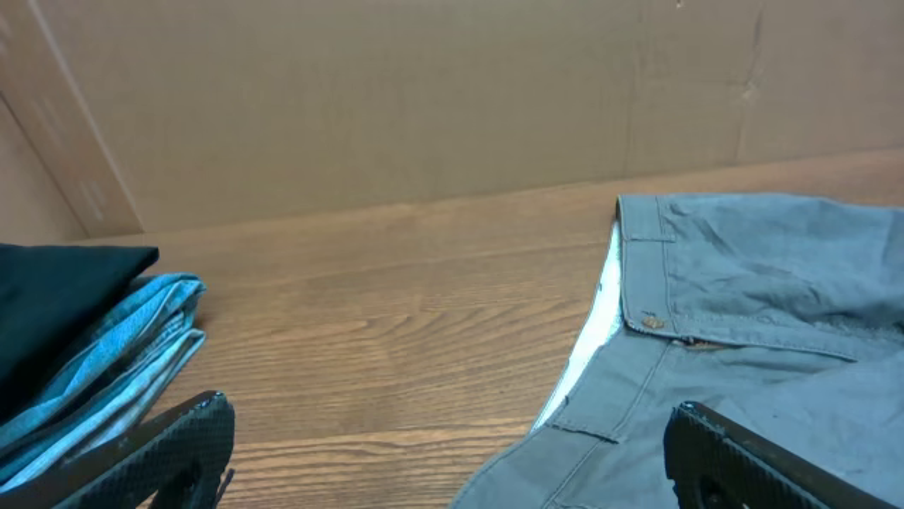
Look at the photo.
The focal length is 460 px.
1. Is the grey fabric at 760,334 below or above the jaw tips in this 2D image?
above
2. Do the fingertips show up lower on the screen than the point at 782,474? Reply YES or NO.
NO
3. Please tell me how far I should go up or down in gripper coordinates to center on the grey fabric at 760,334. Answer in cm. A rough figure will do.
down by 12 cm
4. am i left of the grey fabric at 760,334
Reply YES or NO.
YES
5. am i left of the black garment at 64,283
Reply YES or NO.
NO
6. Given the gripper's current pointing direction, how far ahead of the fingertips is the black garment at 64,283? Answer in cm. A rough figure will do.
21 cm
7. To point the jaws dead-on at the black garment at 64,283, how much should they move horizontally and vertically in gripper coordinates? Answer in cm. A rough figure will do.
left by 28 cm / down by 9 cm
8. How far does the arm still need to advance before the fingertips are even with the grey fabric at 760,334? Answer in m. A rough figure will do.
0.20 m
